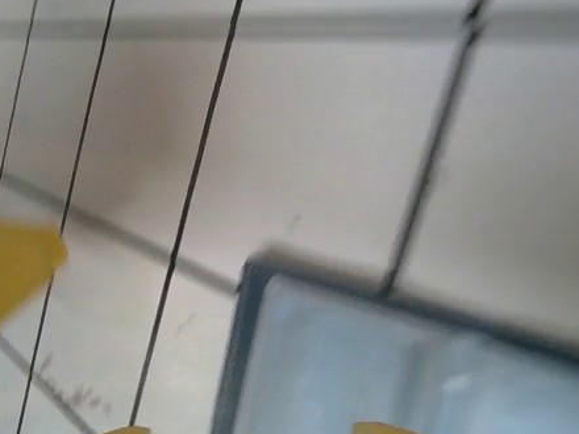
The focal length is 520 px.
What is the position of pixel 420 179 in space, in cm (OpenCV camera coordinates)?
(3.8, -1.1, 15.8)

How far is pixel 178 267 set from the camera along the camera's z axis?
219mm

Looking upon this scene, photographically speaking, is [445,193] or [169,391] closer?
[445,193]

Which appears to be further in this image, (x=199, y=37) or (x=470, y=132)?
(x=199, y=37)

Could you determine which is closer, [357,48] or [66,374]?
[357,48]

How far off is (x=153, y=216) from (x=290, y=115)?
0.273ft

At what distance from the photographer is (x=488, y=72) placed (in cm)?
15.1

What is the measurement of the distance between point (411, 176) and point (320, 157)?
3.4 centimetres

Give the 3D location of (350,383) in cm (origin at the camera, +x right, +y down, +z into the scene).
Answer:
(1.8, 4.9, 15.1)

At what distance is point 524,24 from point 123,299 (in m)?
0.191

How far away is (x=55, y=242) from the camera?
0.609 ft

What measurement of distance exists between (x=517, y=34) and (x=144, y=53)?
17.2 centimetres

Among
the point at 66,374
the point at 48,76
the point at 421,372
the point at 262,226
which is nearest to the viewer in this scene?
the point at 421,372

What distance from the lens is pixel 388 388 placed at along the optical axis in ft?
0.472

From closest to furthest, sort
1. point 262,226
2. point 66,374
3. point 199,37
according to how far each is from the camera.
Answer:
point 262,226 < point 199,37 < point 66,374

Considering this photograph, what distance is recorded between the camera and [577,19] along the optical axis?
139 millimetres

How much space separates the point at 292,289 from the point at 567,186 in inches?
3.22

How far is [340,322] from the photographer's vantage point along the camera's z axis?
0.157m

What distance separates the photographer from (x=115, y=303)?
0.244 meters

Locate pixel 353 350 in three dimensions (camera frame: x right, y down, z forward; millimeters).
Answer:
(19, 39, 152)

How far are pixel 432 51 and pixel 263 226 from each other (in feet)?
0.260

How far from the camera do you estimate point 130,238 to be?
0.242 metres

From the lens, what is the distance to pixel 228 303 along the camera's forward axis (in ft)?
0.650
